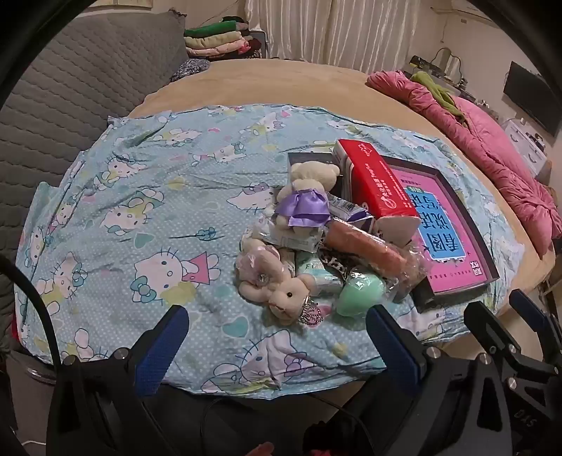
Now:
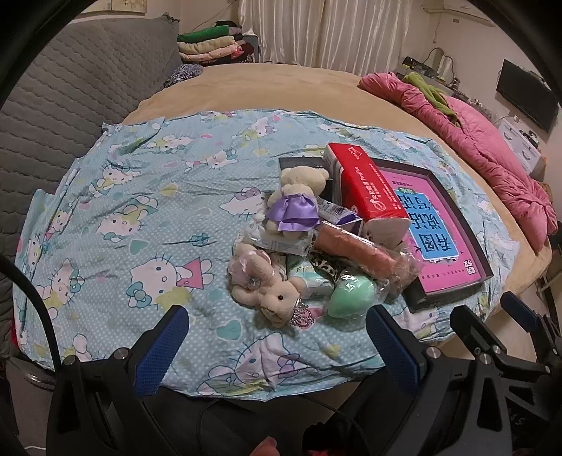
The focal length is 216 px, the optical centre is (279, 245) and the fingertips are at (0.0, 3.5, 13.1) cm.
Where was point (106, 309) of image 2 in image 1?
[109, 304]
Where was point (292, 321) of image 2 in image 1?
[301, 318]
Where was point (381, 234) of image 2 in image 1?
[391, 232]
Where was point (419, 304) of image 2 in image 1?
[427, 304]
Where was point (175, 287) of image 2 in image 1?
[181, 282]
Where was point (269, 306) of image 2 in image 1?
[277, 303]
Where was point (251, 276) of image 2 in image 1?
[259, 272]
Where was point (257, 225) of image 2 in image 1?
[266, 220]
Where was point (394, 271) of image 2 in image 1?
[404, 270]
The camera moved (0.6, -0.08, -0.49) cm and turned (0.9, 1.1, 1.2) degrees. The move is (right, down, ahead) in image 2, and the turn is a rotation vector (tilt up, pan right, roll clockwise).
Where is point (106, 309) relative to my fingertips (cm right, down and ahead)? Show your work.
Same point in image 1: (109, 304)
Lens distortion: too large to triangulate
Estimated depth ≈ 20.8 cm
Right of the camera ≈ -22.9 cm
Down from the camera ≈ 8.5 cm
From the fingertips = (right, down, depth) − fingertips = (-22.9, 8.5, 20.8) − (0.0, 3.5, 13.1) = (-22.9, 5.0, 7.7) cm
Between the fingers? no
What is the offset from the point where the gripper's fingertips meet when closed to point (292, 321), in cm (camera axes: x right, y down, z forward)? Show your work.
Same point in image 1: (301, 318)
Lens distortion: small
Corrected for the turn = (301, 318) rotated by (-0.9, -1.1, -1.2) degrees = (298, 321)
Disparity in x = 298 − 292 = 6 px, too small to triangulate
Estimated depth ≈ 22.2 cm
Right of the camera ≈ 1.5 cm
Down from the camera ≈ 8.1 cm
From the fingertips = (right, down, depth) − fingertips = (1.5, 8.1, 22.2) − (0.0, 3.5, 13.1) = (1.5, 4.6, 9.1) cm
Between the fingers? no
